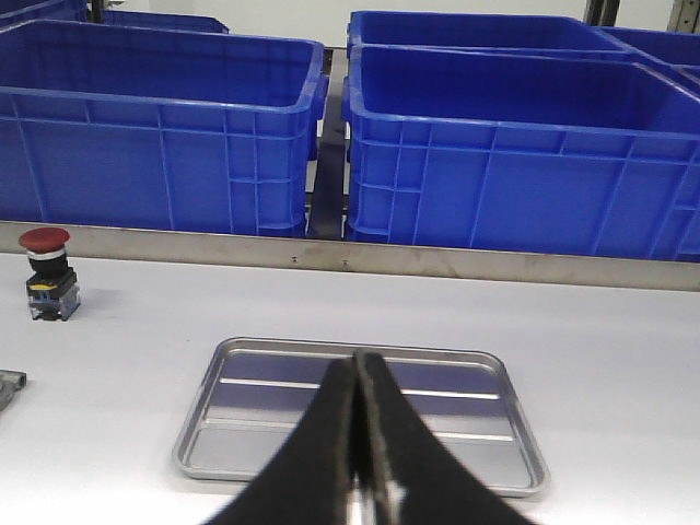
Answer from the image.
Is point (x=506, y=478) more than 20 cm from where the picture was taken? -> Yes.
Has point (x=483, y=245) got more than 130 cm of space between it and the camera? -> No.
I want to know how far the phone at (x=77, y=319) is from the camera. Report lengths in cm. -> No phone visible.
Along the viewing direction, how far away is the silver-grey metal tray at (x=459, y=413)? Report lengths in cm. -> 39.9 cm.
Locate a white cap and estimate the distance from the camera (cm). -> No white cap in view.
